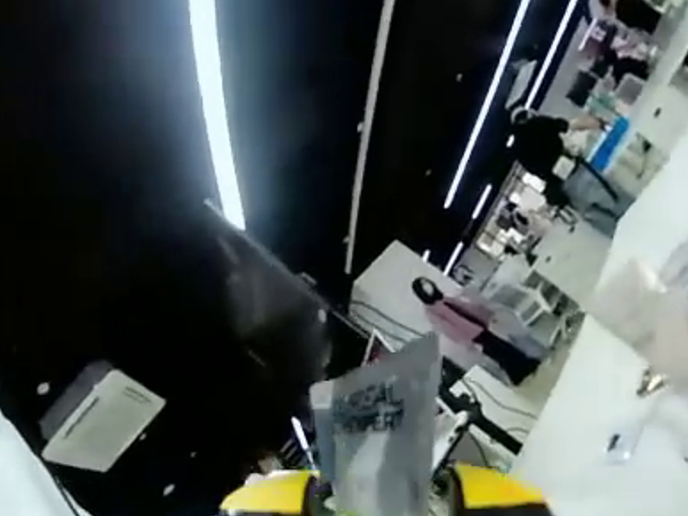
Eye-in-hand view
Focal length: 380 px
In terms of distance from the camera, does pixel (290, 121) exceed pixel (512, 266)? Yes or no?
no

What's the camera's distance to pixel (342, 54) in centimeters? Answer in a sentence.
Pixel (342, 54) has a depth from the camera of 253 cm.

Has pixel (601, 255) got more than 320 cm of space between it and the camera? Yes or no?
no

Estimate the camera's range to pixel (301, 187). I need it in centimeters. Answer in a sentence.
The camera is separated from pixel (301, 187) by 321 cm.

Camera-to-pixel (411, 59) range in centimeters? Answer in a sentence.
Looking through the camera, pixel (411, 59) is about 309 cm away.

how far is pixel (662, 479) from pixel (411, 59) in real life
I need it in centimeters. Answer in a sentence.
Going straight from pixel (411, 59) to pixel (662, 479) covers 356 cm.

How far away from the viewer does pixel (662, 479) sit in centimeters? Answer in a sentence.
From the lens, pixel (662, 479) is about 19 cm away.

